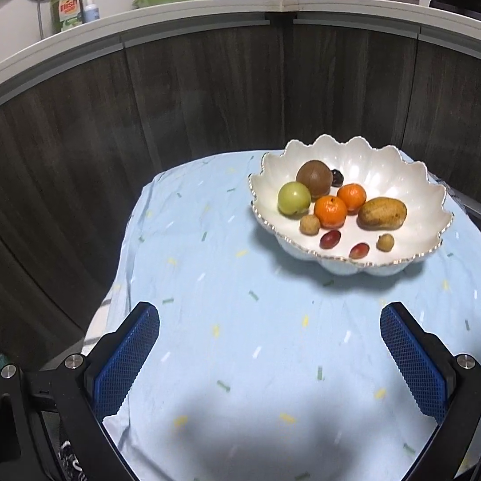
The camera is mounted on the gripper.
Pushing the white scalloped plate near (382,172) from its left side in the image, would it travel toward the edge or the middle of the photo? The edge
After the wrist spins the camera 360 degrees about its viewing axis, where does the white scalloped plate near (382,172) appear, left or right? Right
